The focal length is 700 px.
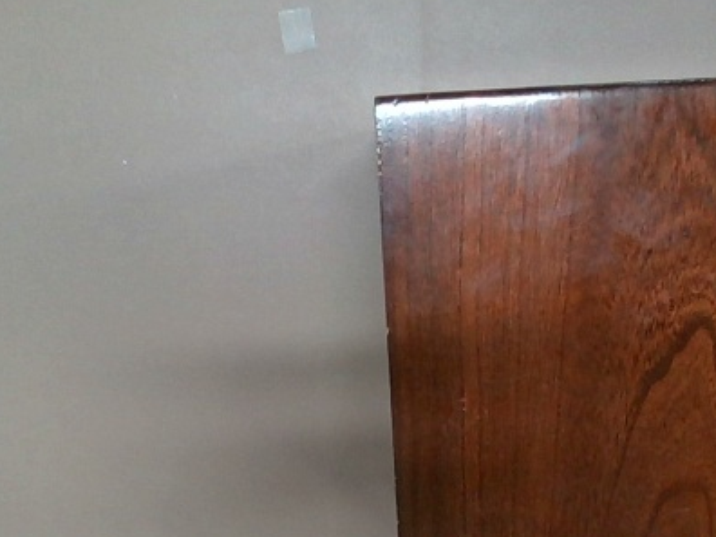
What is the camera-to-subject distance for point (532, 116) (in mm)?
337

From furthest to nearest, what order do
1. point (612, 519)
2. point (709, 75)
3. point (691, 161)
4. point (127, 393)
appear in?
point (127, 393) → point (709, 75) → point (612, 519) → point (691, 161)

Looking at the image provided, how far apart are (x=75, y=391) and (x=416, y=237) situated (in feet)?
1.22

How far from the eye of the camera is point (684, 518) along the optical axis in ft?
1.17

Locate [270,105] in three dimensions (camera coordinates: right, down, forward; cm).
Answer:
(-6.6, -12.2, 54.8)

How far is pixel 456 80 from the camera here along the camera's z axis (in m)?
0.54

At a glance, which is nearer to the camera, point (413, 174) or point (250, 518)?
point (413, 174)

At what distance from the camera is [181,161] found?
555 mm

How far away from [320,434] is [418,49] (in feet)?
1.02

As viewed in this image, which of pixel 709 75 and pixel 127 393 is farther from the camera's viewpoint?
pixel 127 393

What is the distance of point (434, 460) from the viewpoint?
1.173ft

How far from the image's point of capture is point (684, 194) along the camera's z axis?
0.34m

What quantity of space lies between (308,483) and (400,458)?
24.4 cm

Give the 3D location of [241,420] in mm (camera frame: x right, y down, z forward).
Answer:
(-97, 127, 575)

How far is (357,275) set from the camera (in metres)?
0.56

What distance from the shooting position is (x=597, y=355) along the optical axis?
34.8 centimetres

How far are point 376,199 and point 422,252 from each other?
21.2cm

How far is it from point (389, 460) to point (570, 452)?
243 mm

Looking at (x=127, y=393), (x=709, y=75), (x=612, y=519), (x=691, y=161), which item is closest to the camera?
(x=691, y=161)

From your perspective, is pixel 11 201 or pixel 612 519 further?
pixel 11 201

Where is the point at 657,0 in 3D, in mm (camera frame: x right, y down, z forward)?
(219, -195, 528)

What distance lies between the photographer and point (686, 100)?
1.092 feet

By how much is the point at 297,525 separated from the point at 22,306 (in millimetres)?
291
